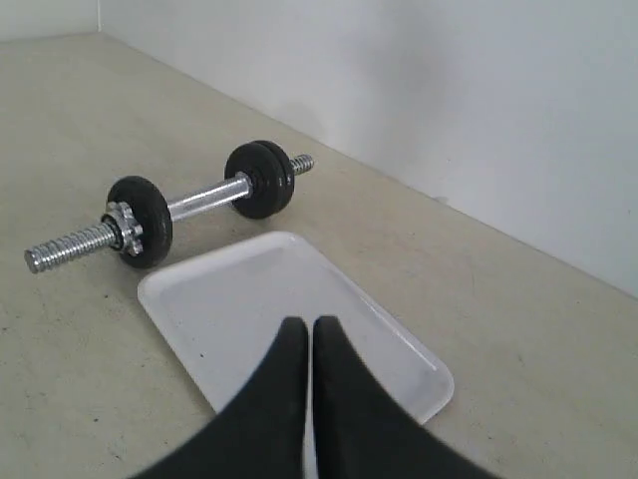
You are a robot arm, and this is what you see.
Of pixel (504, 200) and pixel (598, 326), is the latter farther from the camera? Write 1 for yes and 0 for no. 0
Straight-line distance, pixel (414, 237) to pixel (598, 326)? 22.8 centimetres
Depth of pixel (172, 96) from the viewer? 86.9 centimetres
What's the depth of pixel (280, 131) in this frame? 83.3 centimetres
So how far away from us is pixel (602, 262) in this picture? 62.7 centimetres
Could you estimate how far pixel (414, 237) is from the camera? 64.0 centimetres
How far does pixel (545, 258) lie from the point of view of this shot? 65.7 centimetres
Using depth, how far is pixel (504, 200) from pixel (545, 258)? 9.3 centimetres
